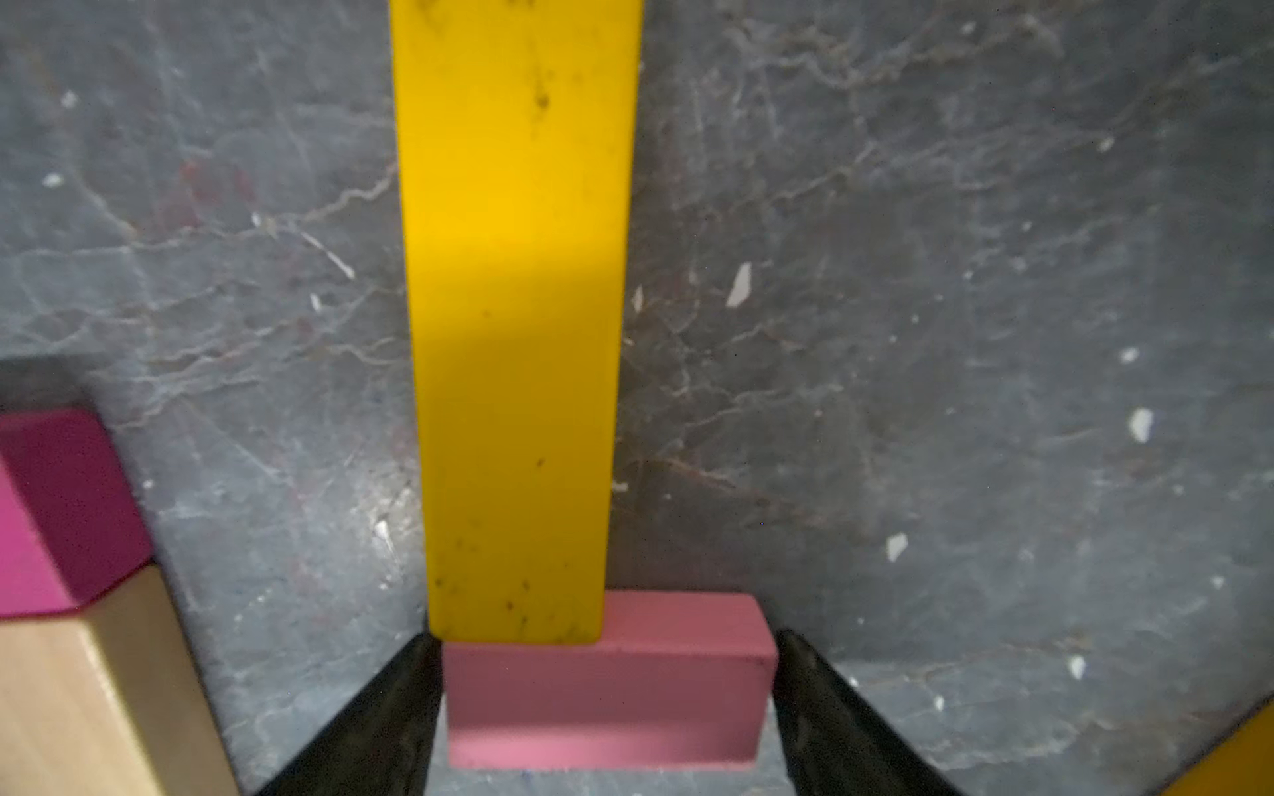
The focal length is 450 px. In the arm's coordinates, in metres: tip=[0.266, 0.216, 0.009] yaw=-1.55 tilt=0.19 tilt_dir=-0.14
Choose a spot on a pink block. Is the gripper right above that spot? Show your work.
Pink block: at (606, 695)
Where the gripper would land: (620, 653)
Offset right in the picture ≈ -0.003 m
Offset up in the picture ≈ 0.003 m
Picture right, in the arm's axes = (cos(yaw), sin(yaw)) = (cos(-1.55), sin(-1.55)) = (0.021, -1.000)
Picture up, in the arm's axes = (-sin(yaw), cos(yaw)) = (1.000, 0.021)
Move = offset right × picture right + offset up × picture up = -0.003 × (0.021, -1.000) + 0.003 × (1.000, 0.021) = (0.003, 0.003) m
Target = tip + move = (0.266, 0.216) + (0.003, 0.003) = (0.269, 0.219) m
Length of the move = √(0.003² + 0.003²) = 0.004 m
Lined up (within 0.02 m)? 0.004 < 0.02, so yes
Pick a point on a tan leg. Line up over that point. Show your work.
Tan leg: at (90, 702)
Where the gripper would land: (620, 653)
Offset right in the picture ≈ -0.092 m
Offset up in the picture ≈ 0.006 m, after correcting for the viewing angle (in raw pixels, the point is below the landing spot)
Picture right, in the arm's axes = (cos(yaw), sin(yaw)) = (cos(-1.55), sin(-1.55)) = (0.021, -1.000)
Picture up, in the arm's axes = (-sin(yaw), cos(yaw)) = (1.000, 0.021)
Move = offset right × picture right + offset up × picture up = -0.092 × (0.021, -1.000) + 0.006 × (1.000, 0.021) = (0.004, 0.092) m
Target = tip + move = (0.266, 0.216) + (0.004, 0.092) = (0.270, 0.308) m
Length of the move = √(0.004² + 0.092²) = 0.092 m
Lined up already (within 0.02 m)? 0.092 ≥ 0.02, so no
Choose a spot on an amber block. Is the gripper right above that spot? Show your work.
Amber block: at (515, 310)
Where the gripper would land: (620, 653)
Offset right in the picture ≈ -0.016 m
Offset up in the picture ≈ 0.068 m
Picture right, in the arm's axes = (cos(yaw), sin(yaw)) = (cos(-1.55), sin(-1.55)) = (0.021, -1.000)
Picture up, in the arm's axes = (-sin(yaw), cos(yaw)) = (1.000, 0.021)
Move = offset right × picture right + offset up × picture up = -0.016 × (0.021, -1.000) + 0.068 × (1.000, 0.021) = (0.068, 0.017) m
Target = tip + move = (0.266, 0.216) + (0.068, 0.017) = (0.334, 0.233) m
Length of the move = √(0.068² + 0.017²) = 0.070 m
Lined up (within 0.02 m)? 0.070 ≥ 0.02, so no
